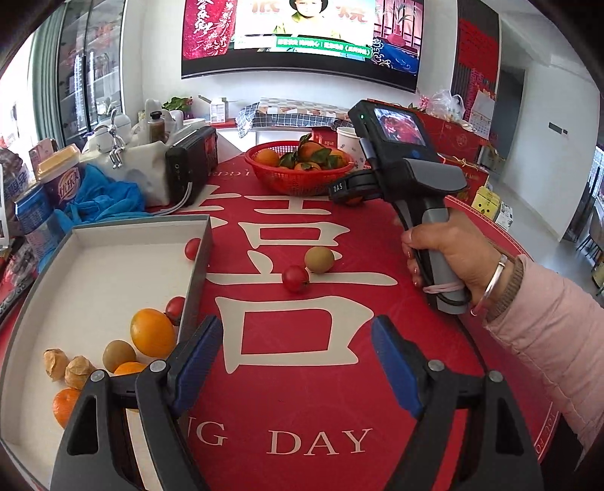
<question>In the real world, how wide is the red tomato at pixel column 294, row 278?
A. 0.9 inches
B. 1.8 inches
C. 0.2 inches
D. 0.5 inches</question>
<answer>A</answer>
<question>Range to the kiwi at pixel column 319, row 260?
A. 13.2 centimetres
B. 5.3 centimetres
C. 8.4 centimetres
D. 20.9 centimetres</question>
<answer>D</answer>
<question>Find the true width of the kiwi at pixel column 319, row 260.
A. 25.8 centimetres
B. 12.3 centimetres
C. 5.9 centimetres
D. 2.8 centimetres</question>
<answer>D</answer>
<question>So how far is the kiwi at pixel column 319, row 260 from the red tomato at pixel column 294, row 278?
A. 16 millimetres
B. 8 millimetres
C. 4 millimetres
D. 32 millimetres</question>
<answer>D</answer>
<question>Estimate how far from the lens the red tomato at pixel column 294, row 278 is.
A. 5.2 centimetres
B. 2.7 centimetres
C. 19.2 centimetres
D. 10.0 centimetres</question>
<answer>C</answer>
